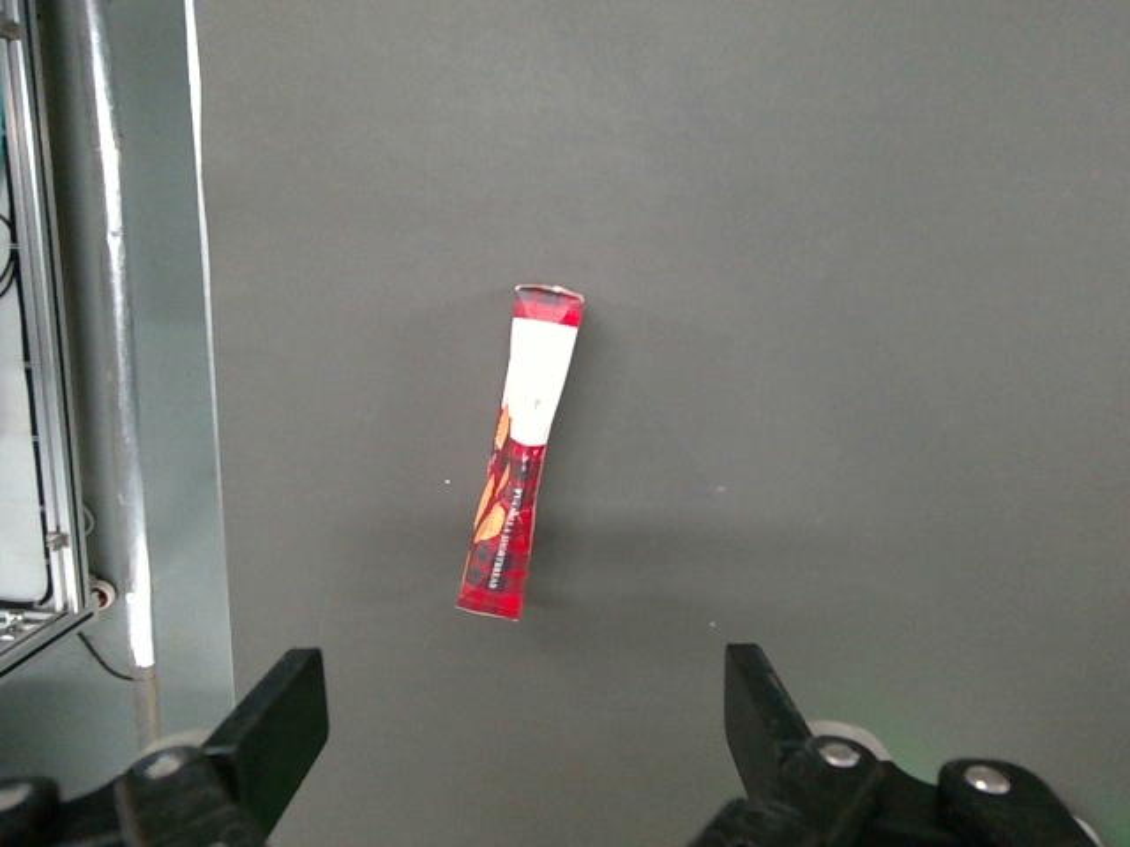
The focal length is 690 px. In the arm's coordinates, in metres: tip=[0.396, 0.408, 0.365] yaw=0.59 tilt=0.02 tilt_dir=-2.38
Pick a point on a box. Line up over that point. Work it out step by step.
Box: at (521, 452)
Going straight down, the gripper lands at: (562, 420)
Offset right in the image ~ -0.022 m
Offset up in the image ~ -0.003 m
Image right, in the arm's axes = (cos(yaw), sin(yaw)) = (cos(0.59), sin(0.59)) = (0.831, 0.556)
Image up, in the arm's axes = (-sin(yaw), cos(yaw)) = (-0.556, 0.831)
Move = offset right * image right + offset up * image up = -0.022 * (0.831, 0.556) + (-0.003) * (-0.556, 0.831) = (-0.017, -0.015) m
Target = tip + move = (0.396, 0.408) + (-0.017, -0.015) = (0.379, 0.393) m
Distance to move = sqrt((-0.017)**2 + (-0.015)**2) = 0.023 m
Lined up before the move (within 0.02 m)? 0.023 >= 0.02, so no
